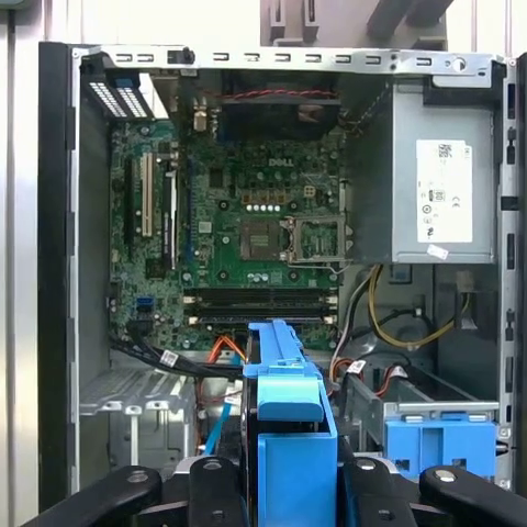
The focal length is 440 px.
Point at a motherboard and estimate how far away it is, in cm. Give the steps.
Pixel: (230, 230)
Edge pixels: (111, 234), (346, 234)
Apparent size = 346 - 111 = 235 px
Physical size ≈ 24.6 cm
Depth = focal length * physical size / apparent size = 440 * 24.6 / 235 = 46.1 cm
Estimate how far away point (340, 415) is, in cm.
40.5
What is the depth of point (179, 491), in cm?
10.8
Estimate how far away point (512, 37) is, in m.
0.492
